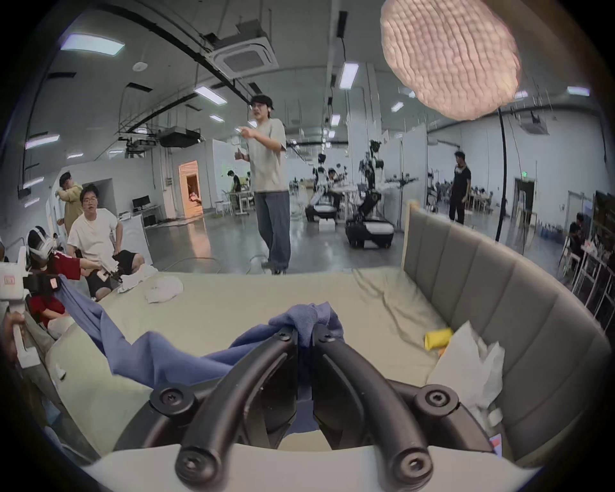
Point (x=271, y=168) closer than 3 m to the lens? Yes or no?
Yes

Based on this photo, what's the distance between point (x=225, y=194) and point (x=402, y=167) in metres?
6.08 m

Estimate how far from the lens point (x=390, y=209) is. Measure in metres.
3.60 m

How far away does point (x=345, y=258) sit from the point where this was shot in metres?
2.29 m

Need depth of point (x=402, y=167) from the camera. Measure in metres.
2.71 m

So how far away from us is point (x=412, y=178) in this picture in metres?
2.05 m

